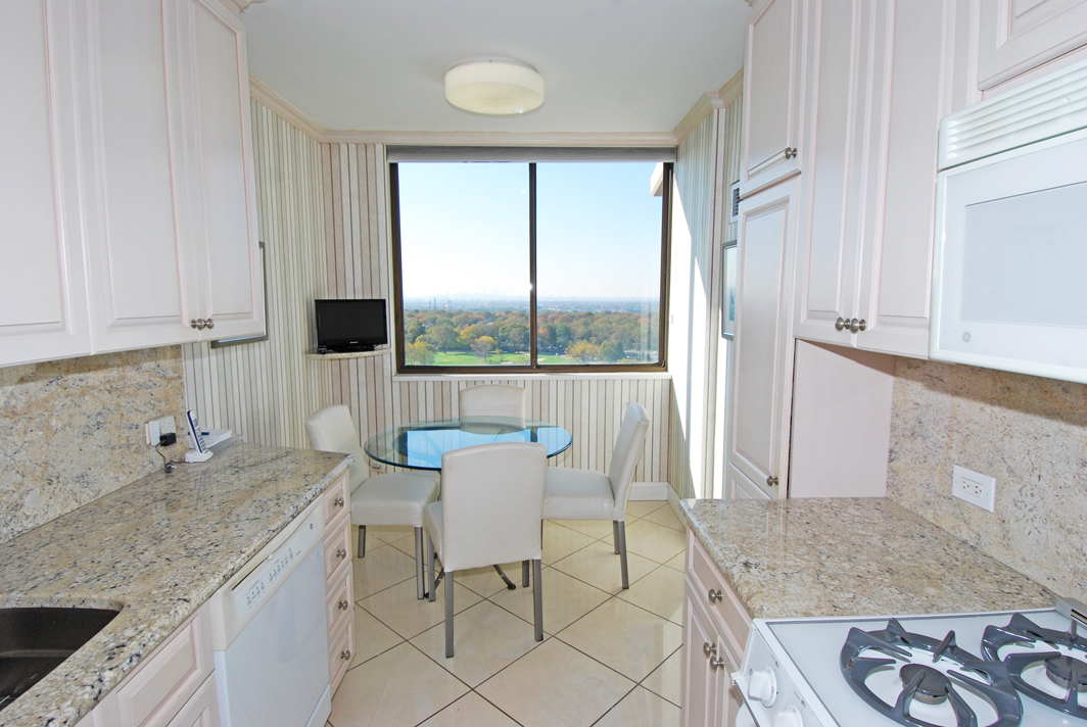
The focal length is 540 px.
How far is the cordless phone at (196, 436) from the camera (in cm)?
199.2
